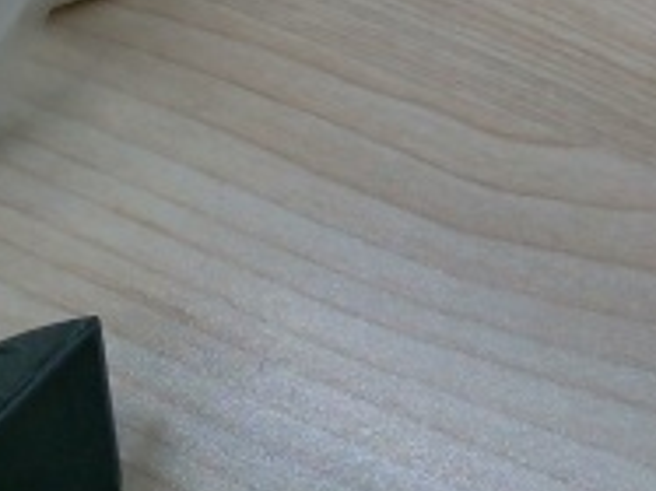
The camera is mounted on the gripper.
How distant is the spot at pixel x=50, y=370 from the spot at pixel x=513, y=99?
[A] 85 millimetres
[B] 124 millimetres
A
I need to know which is nearer the camera, the spot at pixel x=394, y=82 or the spot at pixel x=50, y=370.
[A] the spot at pixel x=394, y=82
[B] the spot at pixel x=50, y=370
B
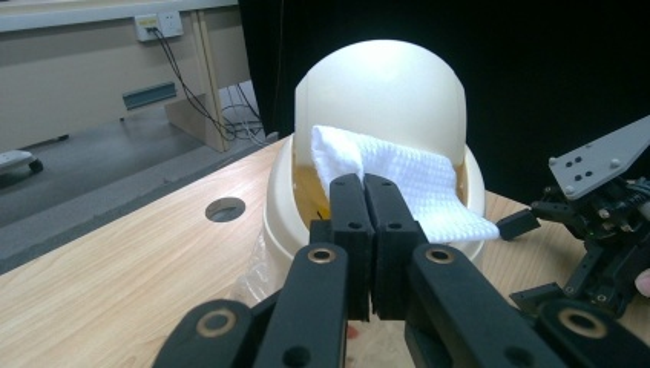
How distant is the spot at pixel x=529, y=17 from the raised dome lid at pixel x=384, y=85?
[A] 793 millimetres
[B] 1269 millimetres
A
I need to know which is nearer the camera, the raised dome lid at pixel x=384, y=85 or the spot at pixel x=512, y=48.
[A] the raised dome lid at pixel x=384, y=85
[B] the spot at pixel x=512, y=48
A
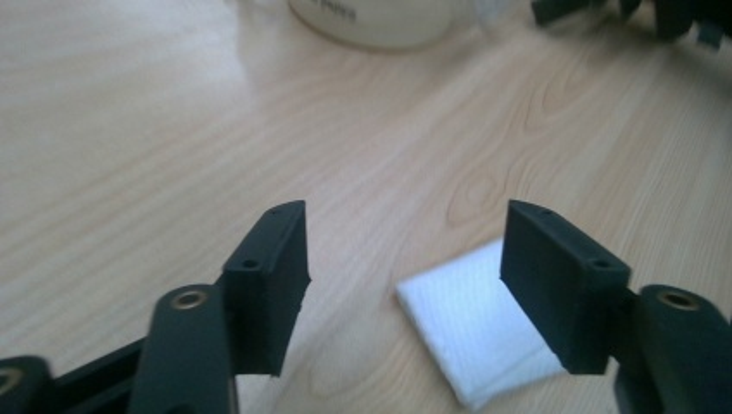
How distant is the white folded tissue at pixel x=470, y=332 from the cream bin at pixel x=372, y=19?
[A] 195 millimetres
[B] 121 millimetres
A
I need to know which is nearer the camera, the spot at pixel x=246, y=130 or the white folded tissue at pixel x=470, y=332.
[A] the spot at pixel x=246, y=130
[B] the white folded tissue at pixel x=470, y=332
B
